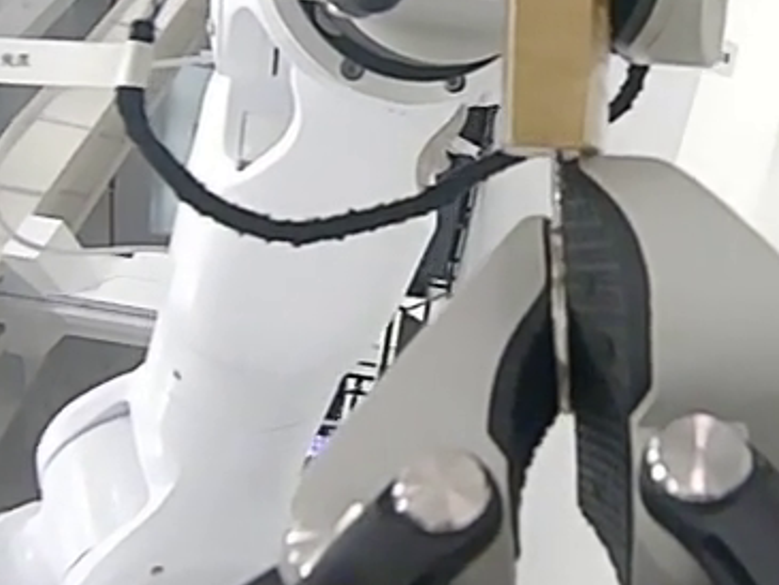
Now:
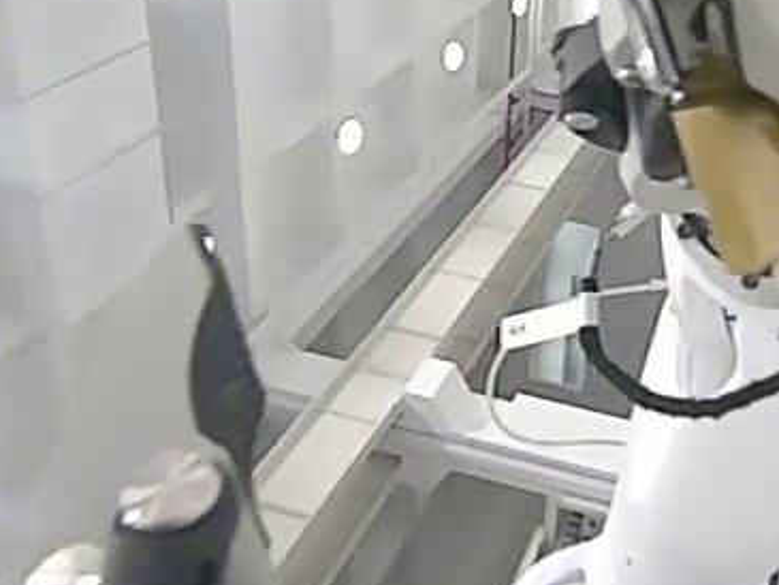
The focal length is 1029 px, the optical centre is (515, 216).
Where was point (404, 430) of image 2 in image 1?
[5, 295]
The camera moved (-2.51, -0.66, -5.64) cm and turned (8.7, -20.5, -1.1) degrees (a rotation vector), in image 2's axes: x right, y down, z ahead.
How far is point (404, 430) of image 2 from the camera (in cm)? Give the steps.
Same point in image 1: (5, 295)
Lens distortion: too large to triangulate
Depth by eye ≈ 539.4 cm
